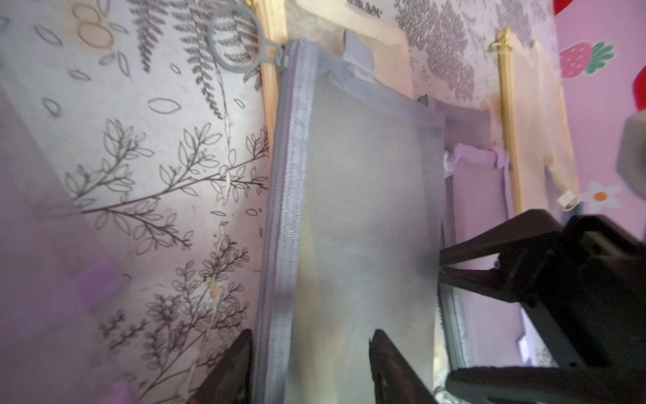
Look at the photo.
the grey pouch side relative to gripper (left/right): Right.
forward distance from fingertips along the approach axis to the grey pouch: 4.2 centimetres.
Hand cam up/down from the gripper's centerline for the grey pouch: Up.
